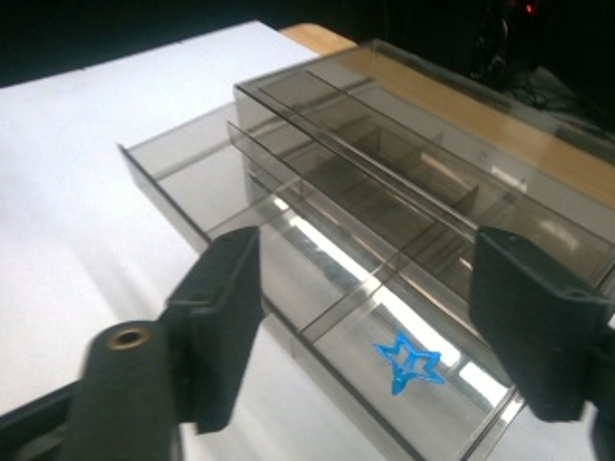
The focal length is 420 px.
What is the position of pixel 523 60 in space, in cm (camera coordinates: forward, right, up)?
(180.1, 95.5, 75.2)

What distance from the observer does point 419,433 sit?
22.3cm

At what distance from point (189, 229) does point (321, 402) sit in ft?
0.397

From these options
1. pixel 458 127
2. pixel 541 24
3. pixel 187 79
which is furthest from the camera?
pixel 541 24

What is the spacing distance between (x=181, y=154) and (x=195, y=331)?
0.211 m

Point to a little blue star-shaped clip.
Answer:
(406,363)

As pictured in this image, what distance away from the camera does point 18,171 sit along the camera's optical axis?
370mm

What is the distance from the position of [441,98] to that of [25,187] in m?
0.340

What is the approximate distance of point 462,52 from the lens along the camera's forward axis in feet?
5.202

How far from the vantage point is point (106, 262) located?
0.993 feet

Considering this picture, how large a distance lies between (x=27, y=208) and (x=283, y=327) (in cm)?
28.3

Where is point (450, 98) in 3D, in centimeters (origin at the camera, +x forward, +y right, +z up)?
(28.5, 9.9, 9.1)

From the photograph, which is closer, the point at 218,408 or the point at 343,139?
the point at 218,408

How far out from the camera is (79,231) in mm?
323

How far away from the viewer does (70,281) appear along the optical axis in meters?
0.290

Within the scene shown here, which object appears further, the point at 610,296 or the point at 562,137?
the point at 562,137

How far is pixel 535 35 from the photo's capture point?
5.651 ft

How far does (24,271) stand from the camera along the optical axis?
0.295 metres
